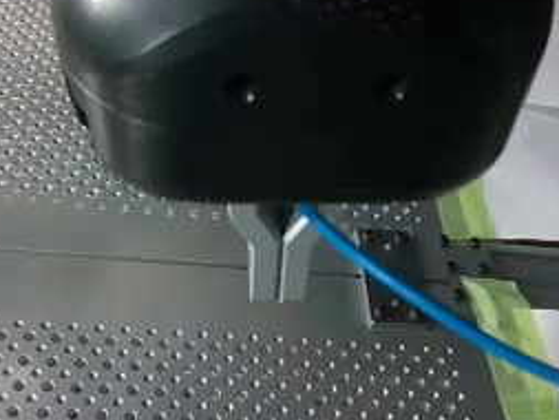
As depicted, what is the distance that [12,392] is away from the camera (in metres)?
0.453

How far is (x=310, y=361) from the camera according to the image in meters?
0.517

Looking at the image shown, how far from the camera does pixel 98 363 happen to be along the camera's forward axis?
48.1 centimetres

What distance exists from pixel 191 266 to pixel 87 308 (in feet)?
0.306

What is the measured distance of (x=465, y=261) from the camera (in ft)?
2.027

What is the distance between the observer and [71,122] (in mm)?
640

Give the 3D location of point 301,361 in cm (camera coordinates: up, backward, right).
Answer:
(-11.7, -51.6, 1.7)

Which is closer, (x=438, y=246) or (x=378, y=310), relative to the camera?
(x=378, y=310)

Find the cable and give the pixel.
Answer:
[460,323]

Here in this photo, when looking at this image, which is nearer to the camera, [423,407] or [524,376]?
[423,407]

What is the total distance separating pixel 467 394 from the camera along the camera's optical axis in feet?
1.727

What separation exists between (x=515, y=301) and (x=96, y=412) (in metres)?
0.364

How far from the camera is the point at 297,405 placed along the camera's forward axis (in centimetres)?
49.0

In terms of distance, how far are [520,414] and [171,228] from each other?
12.49 inches

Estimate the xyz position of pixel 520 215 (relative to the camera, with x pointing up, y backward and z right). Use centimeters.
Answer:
(-0.6, -67.3, 23.2)

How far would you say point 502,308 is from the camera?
58.6 centimetres

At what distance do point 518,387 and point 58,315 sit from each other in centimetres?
36.5

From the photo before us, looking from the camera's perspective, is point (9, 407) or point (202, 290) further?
point (202, 290)
